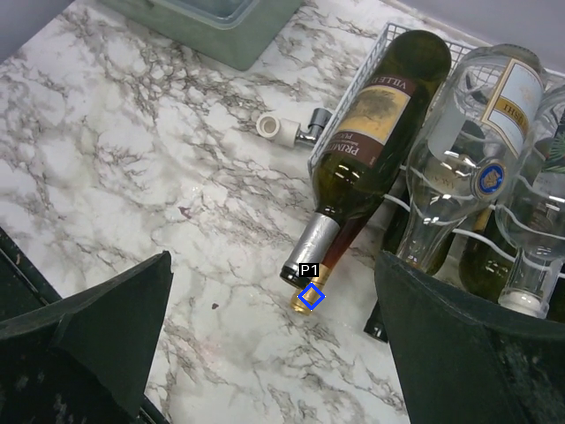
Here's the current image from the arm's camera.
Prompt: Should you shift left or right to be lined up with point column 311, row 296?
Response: Right.

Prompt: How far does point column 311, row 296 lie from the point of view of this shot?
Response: 16.1 in.

